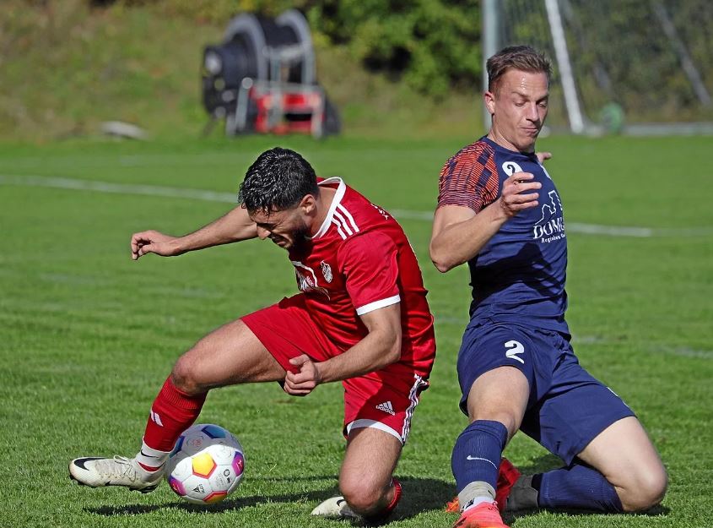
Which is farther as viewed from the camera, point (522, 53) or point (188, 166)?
point (188, 166)

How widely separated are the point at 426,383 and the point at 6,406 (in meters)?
3.30

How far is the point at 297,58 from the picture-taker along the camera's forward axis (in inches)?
2250

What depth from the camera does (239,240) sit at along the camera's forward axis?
34.3 ft

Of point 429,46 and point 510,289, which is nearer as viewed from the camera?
point 510,289

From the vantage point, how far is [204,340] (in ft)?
32.1

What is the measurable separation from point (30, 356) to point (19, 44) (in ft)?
154

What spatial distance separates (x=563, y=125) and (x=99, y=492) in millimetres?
48102

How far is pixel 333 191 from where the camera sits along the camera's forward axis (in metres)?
9.41

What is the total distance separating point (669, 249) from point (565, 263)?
15884 mm

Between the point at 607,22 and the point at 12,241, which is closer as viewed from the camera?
the point at 12,241

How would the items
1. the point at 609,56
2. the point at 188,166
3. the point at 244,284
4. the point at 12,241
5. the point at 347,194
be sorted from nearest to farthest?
the point at 347,194 → the point at 244,284 → the point at 12,241 → the point at 188,166 → the point at 609,56

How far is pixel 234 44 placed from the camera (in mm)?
56594

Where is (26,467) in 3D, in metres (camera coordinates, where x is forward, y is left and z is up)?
(10.48, 1.47, -0.91)

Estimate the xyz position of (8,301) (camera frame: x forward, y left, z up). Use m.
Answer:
(18.80, 2.79, -0.30)

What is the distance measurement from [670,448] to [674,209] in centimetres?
2090

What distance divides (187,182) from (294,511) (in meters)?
28.9

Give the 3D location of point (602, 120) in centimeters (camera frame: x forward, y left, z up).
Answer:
(5759, -604, 351)

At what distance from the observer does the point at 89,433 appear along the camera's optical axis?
11656 mm

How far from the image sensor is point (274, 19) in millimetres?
58312

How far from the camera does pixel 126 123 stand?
194 feet

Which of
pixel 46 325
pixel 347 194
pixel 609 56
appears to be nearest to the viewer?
pixel 347 194

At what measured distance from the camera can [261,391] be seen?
14.0 meters
